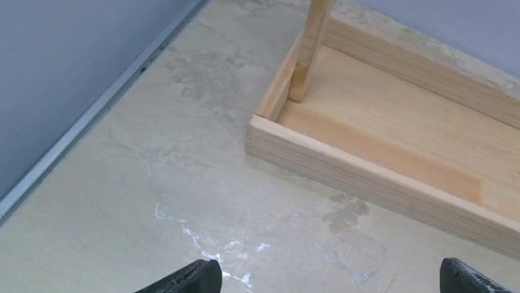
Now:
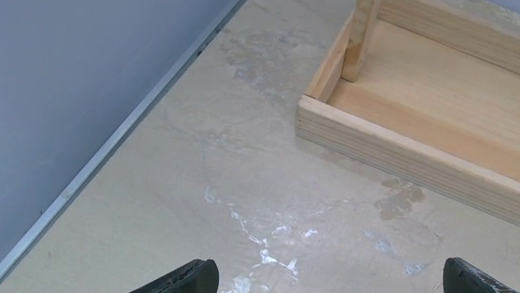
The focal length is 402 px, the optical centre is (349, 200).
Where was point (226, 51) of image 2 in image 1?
[173, 69]
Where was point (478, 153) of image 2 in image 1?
[416, 169]
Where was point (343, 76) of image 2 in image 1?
[290, 97]
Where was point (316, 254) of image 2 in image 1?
[269, 267]
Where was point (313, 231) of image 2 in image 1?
[266, 245]
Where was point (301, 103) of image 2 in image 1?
[252, 122]
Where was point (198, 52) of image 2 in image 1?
[143, 69]
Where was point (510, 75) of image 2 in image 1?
[440, 99]
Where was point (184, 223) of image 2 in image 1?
[133, 241]
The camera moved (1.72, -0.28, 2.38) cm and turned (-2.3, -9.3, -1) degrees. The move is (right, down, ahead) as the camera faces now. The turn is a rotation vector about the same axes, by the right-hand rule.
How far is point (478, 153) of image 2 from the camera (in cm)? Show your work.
Match in image 1: (416, 169)
Lens distortion: small
Corrected for the turn = (416, 169) rotated by (2.3, 9.3, 1) degrees = (487, 153)
Disparity in x = 487 - 478 = 9 px, too small to triangulate
Depth: about 46.6 cm
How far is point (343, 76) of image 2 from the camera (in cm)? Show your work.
Match in image 1: (290, 97)
Lens distortion: small
Corrected for the turn = (290, 97) rotated by (2.3, 9.3, 1) degrees = (357, 80)
Disparity in x = 357 - 343 = 14 px
Pixels from centre = 357 - 349 = 8 px
Depth = (focal length * move right - pixels from centre * move ahead) / disparity = (402 * 1.72 - 8 * 2.38) / 14 = (691.44 - 19.04) / 14 = 672.4 / 14 = 48.0 cm
